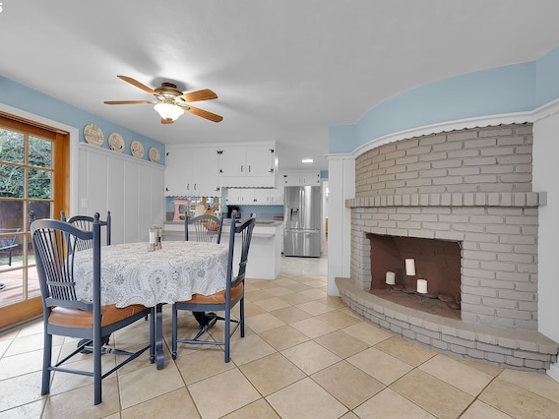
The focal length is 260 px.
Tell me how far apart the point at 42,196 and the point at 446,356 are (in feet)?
13.5

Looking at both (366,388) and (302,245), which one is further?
(302,245)

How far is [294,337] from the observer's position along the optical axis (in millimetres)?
2335

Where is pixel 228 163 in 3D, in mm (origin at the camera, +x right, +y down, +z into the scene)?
(-888, -792, 4515)

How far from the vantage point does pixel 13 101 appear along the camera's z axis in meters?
2.36

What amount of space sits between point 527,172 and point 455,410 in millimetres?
1741

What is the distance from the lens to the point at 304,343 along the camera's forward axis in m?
2.24

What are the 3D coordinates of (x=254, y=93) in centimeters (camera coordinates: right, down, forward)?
(-26, -117, 265)

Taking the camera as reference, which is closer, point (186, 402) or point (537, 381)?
point (186, 402)

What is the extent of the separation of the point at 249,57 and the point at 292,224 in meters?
4.72

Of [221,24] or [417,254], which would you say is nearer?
[221,24]

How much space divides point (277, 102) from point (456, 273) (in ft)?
8.53

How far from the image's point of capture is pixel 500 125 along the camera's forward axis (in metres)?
2.10

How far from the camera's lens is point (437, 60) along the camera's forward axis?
2.06 metres

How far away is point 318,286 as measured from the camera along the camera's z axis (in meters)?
3.91

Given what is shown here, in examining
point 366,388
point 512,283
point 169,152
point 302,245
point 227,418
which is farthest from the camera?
point 302,245

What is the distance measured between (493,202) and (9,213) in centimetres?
419

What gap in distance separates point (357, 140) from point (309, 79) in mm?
1315

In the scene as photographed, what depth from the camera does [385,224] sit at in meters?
2.70

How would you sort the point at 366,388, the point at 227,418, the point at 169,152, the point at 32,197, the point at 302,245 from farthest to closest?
the point at 302,245
the point at 169,152
the point at 32,197
the point at 366,388
the point at 227,418

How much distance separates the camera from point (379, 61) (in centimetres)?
209

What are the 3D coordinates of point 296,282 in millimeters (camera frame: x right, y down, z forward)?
(258, 1145, 4107)

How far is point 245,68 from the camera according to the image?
2.17 m
